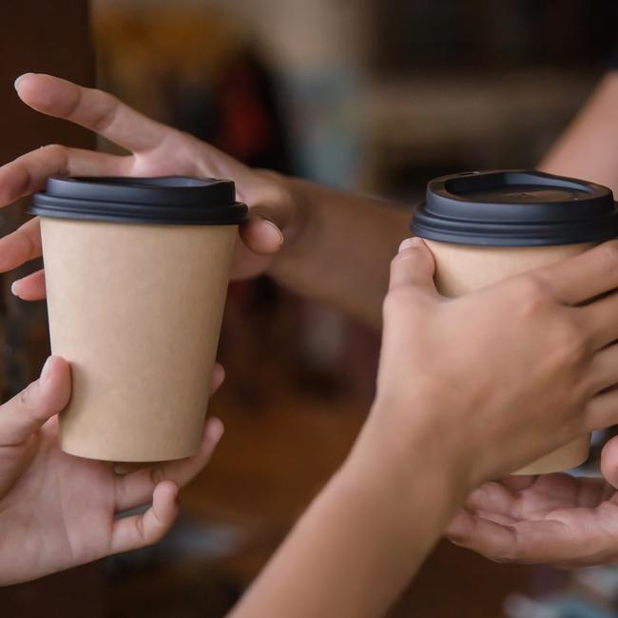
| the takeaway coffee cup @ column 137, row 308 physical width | 3 inches |
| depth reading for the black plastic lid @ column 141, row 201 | 25 inches |
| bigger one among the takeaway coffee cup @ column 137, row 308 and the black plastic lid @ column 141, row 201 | the takeaway coffee cup |
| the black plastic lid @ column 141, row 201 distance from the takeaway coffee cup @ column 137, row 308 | 2 inches |
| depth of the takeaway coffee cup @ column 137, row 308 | 25 inches |
